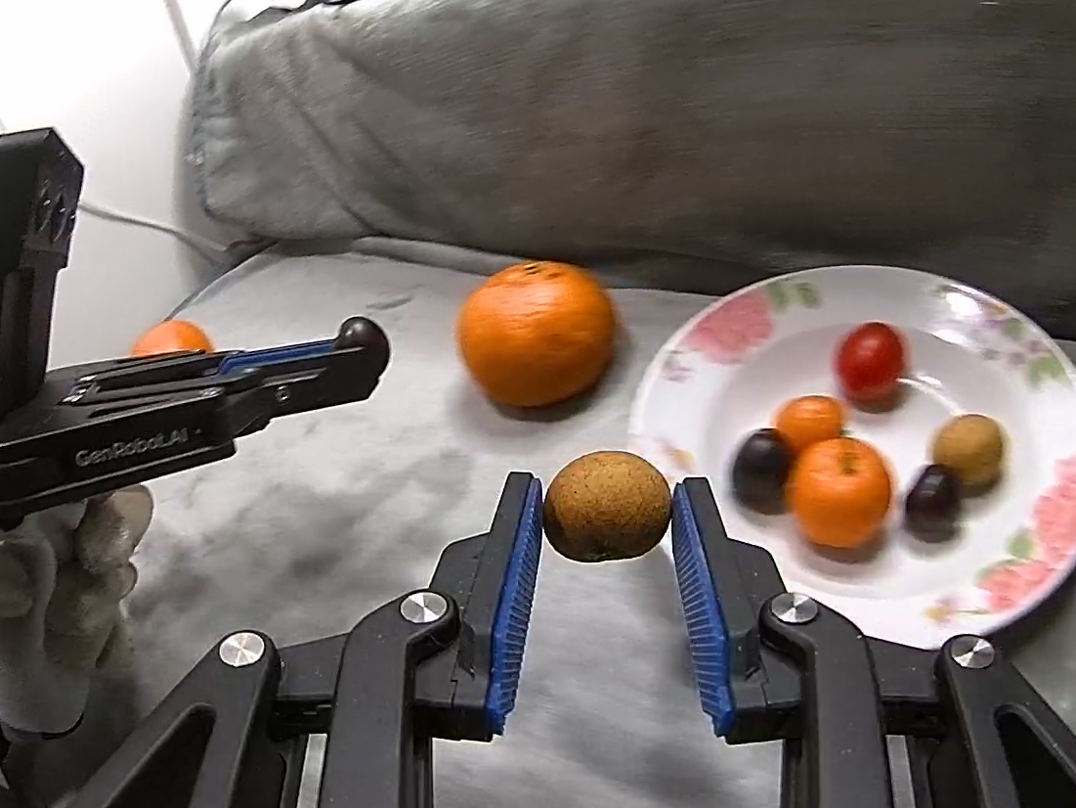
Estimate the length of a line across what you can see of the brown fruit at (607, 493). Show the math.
True size ≈ 2.4 cm
Edges: (607, 451), (607, 560)
Size in the image = 560 − 451 = 109 px
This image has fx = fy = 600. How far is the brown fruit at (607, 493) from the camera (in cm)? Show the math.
Depth = focal length × true size ÷ size in the image = 600 × 2.4 ÷ 109 = 13.2 cm
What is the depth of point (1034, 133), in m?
0.190
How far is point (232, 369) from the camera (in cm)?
18.3
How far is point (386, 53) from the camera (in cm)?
29.9
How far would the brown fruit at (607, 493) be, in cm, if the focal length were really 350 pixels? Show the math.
Depth = focal length × true size ÷ size in the image = 350 × 2.4 ÷ 109 = 7.7 cm
